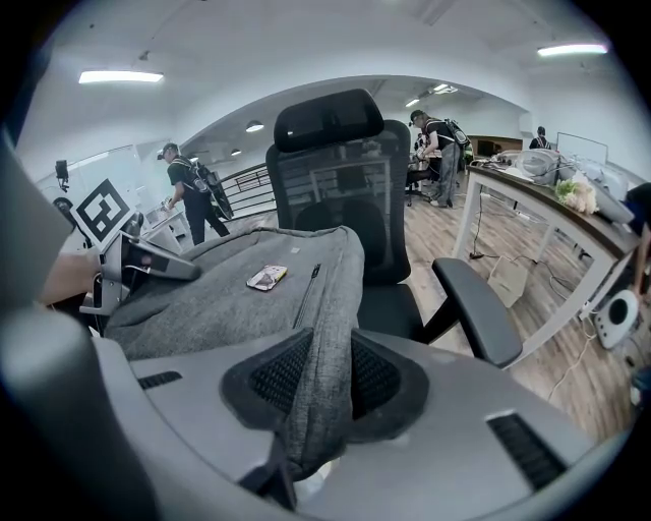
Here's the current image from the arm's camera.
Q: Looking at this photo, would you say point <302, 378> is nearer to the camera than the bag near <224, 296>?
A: yep
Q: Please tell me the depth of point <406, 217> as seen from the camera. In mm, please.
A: Point <406, 217> sits about 1939mm away.
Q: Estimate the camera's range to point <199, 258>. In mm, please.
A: Point <199, 258> sits about 209mm away.
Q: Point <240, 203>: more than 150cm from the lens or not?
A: yep
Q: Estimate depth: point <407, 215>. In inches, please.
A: Depth: 78.5in.
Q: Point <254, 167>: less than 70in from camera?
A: nope
